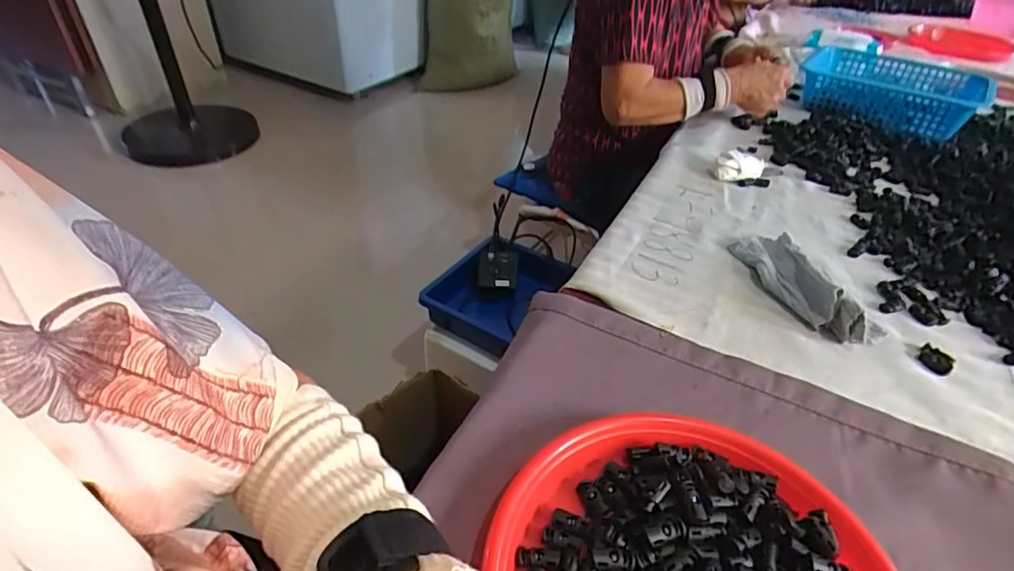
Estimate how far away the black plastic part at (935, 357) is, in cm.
51.8
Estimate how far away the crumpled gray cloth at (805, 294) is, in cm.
58.1
